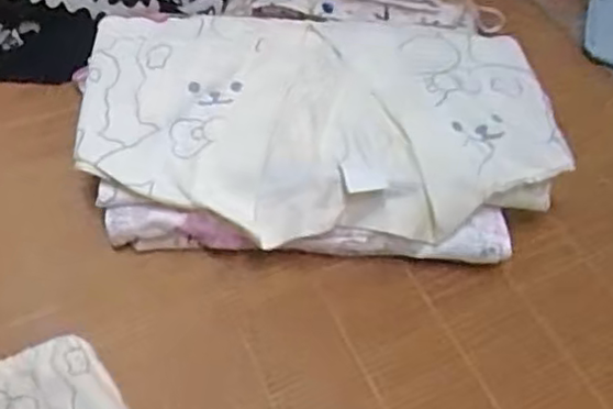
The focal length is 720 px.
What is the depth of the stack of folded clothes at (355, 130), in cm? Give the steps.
Endpoints: (77, 123), (568, 146)
True span ≈ 35.7 cm
Span in the image = sqrt((568 - 77)^2 + (146 - 123)^2) = 492 px
Distance from the camera = focal length * true span / span in the image = 720 * 35.7 / 492 = 52.2 cm
